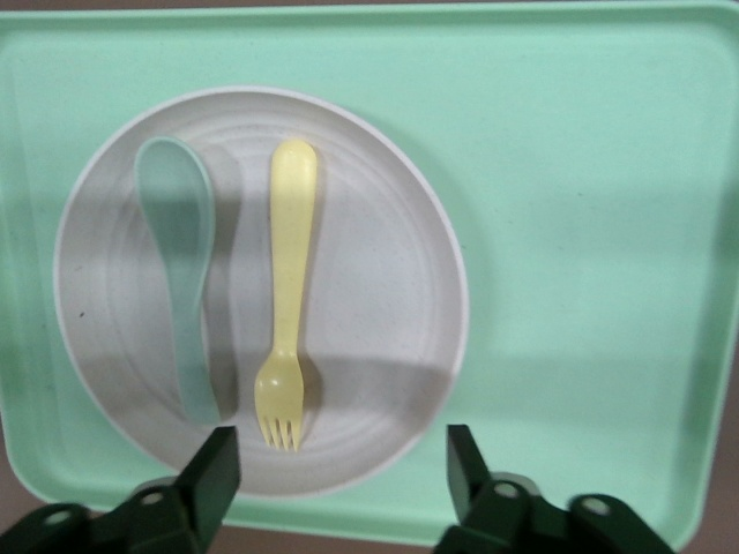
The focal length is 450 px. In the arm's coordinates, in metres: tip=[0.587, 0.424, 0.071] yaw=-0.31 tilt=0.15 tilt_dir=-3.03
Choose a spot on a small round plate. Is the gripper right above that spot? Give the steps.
Small round plate: pixel (386, 308)
Going straight down, the gripper lands at: (369, 370)
Error right in the image ≈ 0.009 m
Error up in the image ≈ 0.033 m
Image right, in the arm's axes = (cos(yaw), sin(yaw)) = (cos(-0.31), sin(-0.31)) = (0.952, -0.305)
Image up, in the arm's axes = (-sin(yaw), cos(yaw)) = (0.305, 0.952)
Move = error right * image right + error up * image up = 0.009 * (0.952, -0.305) + 0.033 * (0.305, 0.952) = (0.019, 0.029) m
New position = tip + move = (0.587, 0.424) + (0.019, 0.029) = (0.606, 0.453) m
Distance to move = sqrt(0.019^2 + 0.029^2) = 0.035 m
Lined up (within 0.02 m)? 0.035 >= 0.02, so no
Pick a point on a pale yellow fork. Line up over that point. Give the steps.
Pale yellow fork: pixel (278, 386)
Going straight down, the gripper lands at: (369, 370)
Error right in the image ≈ -0.045 m
Error up in the image ≈ -0.005 m
Image right, in the arm's axes = (cos(yaw), sin(yaw)) = (cos(-0.31), sin(-0.31)) = (0.952, -0.305)
Image up, in the arm's axes = (-sin(yaw), cos(yaw)) = (0.305, 0.952)
Move = error right * image right + error up * image up = -0.045 * (0.952, -0.305) + (-0.005) * (0.305, 0.952) = (-0.044, 0.009) m
New position = tip + move = (0.587, 0.424) + (-0.044, 0.009) = (0.543, 0.433) m
Distance to move = sqrt((-0.044)^2 + 0.009^2) = 0.045 m
Lined up already (within 0.02 m)? 0.045 >= 0.02, so no
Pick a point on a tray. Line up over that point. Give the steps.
Tray: pixel (568, 129)
Going straight down, the gripper lands at: (369, 370)
Error right in the image ≈ 0.092 m
Error up in the image ≈ 0.118 m
Image right, in the arm's axes = (cos(yaw), sin(yaw)) = (cos(-0.31), sin(-0.31)) = (0.952, -0.305)
Image up, in the arm's axes = (-sin(yaw), cos(yaw)) = (0.305, 0.952)
Move = error right * image right + error up * image up = 0.092 * (0.952, -0.305) + 0.118 * (0.305, 0.952) = (0.124, 0.084) m
New position = tip + move = (0.587, 0.424) + (0.124, 0.084) = (0.711, 0.508) m
Distance to move = sqrt(0.124^2 + 0.084^2) = 0.150 m
Lined up already (within 0.02 m)? 0.150 >= 0.02, so no
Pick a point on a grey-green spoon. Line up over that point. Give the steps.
Grey-green spoon: pixel (173, 181)
Going straight down, the gripper lands at: (369, 370)
Error right in the image ≈ -0.087 m
Error up in the image ≈ 0.097 m
Image right, in the arm's axes = (cos(yaw), sin(yaw)) = (cos(-0.31), sin(-0.31)) = (0.952, -0.305)
Image up, in the arm's axes = (-sin(yaw), cos(yaw)) = (0.305, 0.952)
Move = error right * image right + error up * image up = -0.087 * (0.952, -0.305) + 0.097 * (0.305, 0.952) = (-0.053, 0.119) m
New position = tip + move = (0.587, 0.424) + (-0.053, 0.119) = (0.534, 0.543) m
Distance to move = sqrt((-0.053)^2 + 0.119^2) = 0.130 m
Lined up already (within 0.02 m)? 0.130 >= 0.02, so no
